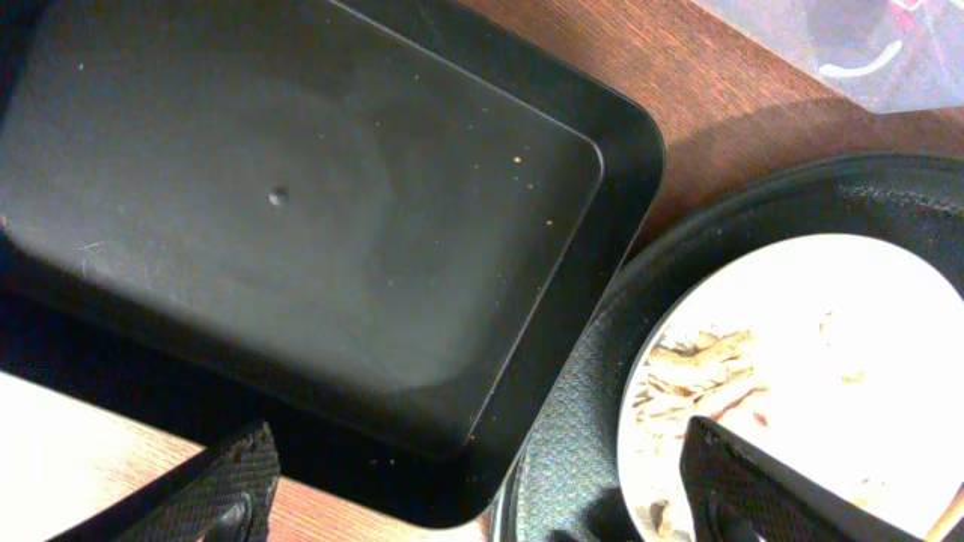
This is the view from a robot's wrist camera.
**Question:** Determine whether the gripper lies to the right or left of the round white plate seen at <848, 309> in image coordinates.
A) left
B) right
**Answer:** A

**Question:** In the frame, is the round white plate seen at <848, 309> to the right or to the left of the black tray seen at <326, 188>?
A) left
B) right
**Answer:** B

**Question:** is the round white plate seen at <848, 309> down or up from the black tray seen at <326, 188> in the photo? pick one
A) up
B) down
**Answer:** B

